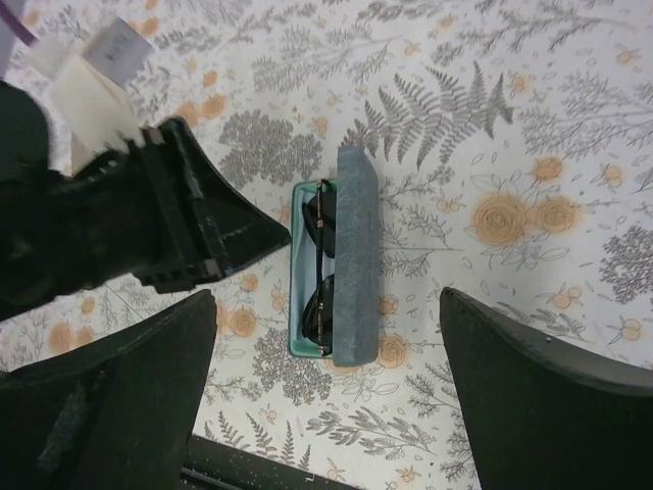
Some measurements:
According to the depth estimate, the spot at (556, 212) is 31 cm from the camera.
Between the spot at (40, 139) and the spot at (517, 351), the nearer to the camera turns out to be the spot at (517, 351).
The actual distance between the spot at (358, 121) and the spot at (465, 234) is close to 15 cm.
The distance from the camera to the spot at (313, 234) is 37 cm.
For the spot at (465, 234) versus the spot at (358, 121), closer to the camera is the spot at (465, 234).
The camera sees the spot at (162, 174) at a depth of 22 cm.
